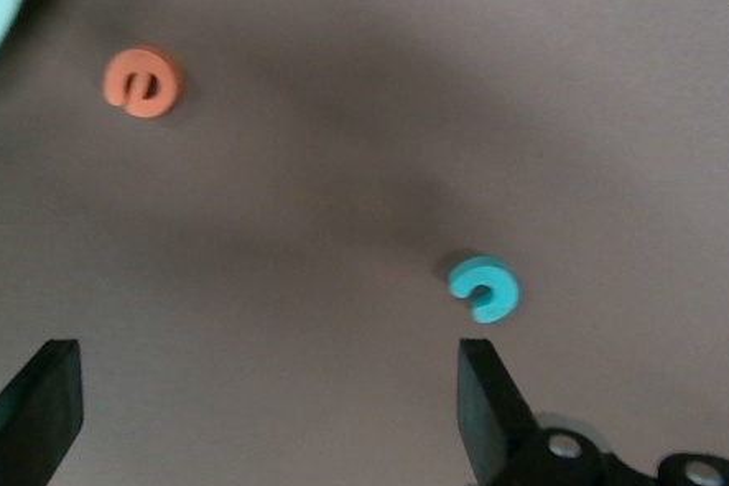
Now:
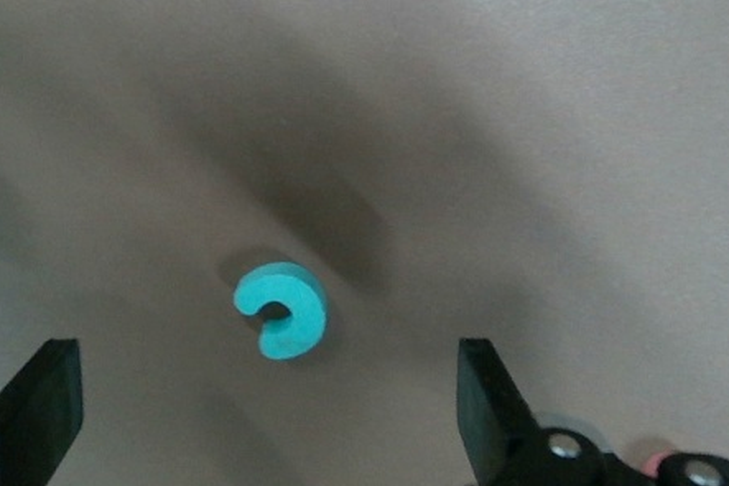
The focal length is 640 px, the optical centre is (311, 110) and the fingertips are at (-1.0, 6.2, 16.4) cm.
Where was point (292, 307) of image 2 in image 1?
[493, 286]
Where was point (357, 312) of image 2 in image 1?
[537, 279]
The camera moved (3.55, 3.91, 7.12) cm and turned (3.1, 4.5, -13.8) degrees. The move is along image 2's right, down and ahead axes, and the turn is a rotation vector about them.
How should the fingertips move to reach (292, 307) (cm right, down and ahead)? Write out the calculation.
In image 1: (493, 286)
Lens distortion: small
Without the rotation = (493, 286) rotated by (-3.1, -4.5, 13.8) degrees = (392, 353)
Shift in x = 392 − 292 = 100 px
Pixels from centre = 392 − 311 = 81 px
Depth = (focal length × move right − pixels from centre × move ahead) / shift = (640 × 3.55 − 81 × 7.12) / 100 = (2272 − 576.72) / 100 = 1695.28 / 100 = 17.0 cm
Right of the camera = (x − centre x) × depth / focal length = (292 − 311) × 17.0 / 640 = -0.5 cm
Down from the camera = (y − centre y) × depth / focal length = (307 − 110) × 17.0 / 640 = 5.2 cm
From the fingertips = (right, down, depth) − fingertips = (-0.5, 5.2, 17.0) − (-1.0, 6.2, 16.4) = (0.5, -1.0, 0.6) cm
Would closing now pinch that exact spot? maybe
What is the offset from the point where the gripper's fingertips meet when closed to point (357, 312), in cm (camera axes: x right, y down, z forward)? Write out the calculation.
In image 1: (537, 279)
Lens distortion: small
Without the rotation = (537, 279) rotated by (-3.1, -4.5, 13.8) degrees = (436, 355)
Shift in x = 436 − 357 = 79 px
Pixels from centre = 436 − 311 = 125 px
Depth = (focal length × move right − pixels from centre × move ahead) / shift = (640 × 3.55 − 125 × 7.12) / 79 = (2272 − 890) / 79 = 1382 / 79 = 17.5 cm
Right of the camera = (x − centre x) × depth / focal length = (357 − 311) × 17.5 / 640 = 1.3 cm
Down from the camera = (y − centre y) × depth / focal length = (312 − 110) × 17.5 / 640 = 5.5 cm
From the fingertips = (right, down, depth) − fingertips = (1.3, 5.5, 17.5) − (-1.0, 6.2, 16.4) = (2.3, -0.7, 1.1) cm
Would closing now pinch that exact spot? maybe
